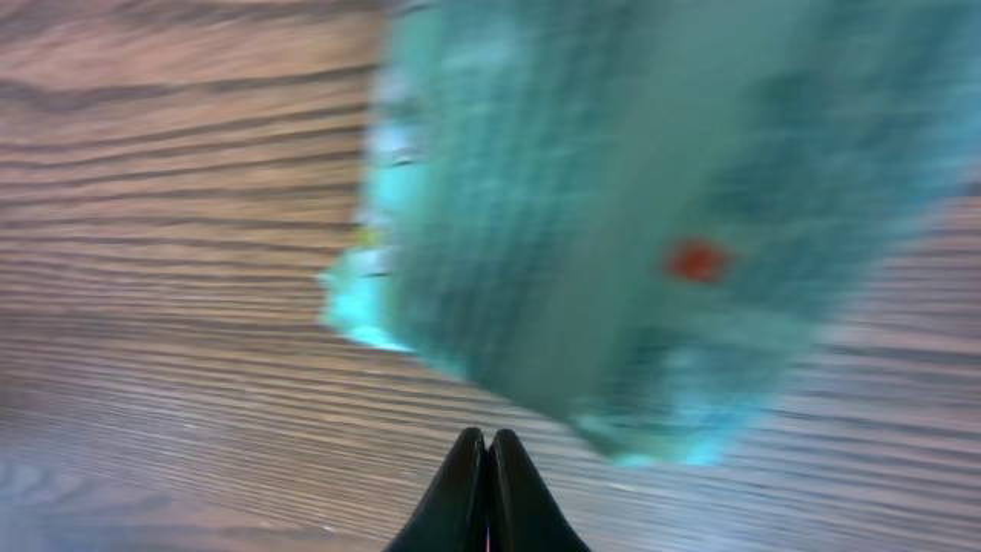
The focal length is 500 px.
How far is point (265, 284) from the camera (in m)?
0.122
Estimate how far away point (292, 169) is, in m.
0.103
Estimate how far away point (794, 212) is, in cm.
7.6
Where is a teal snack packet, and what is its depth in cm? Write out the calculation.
Position in the image: (644, 230)
Edge pixels: (359, 232), (914, 232)
Apparent size = 914 − 359 = 555 px
Physical size ≈ 9.5 cm
Depth = focal length × physical size ÷ apparent size = 500 × 9.5 ÷ 555 = 8.6 cm
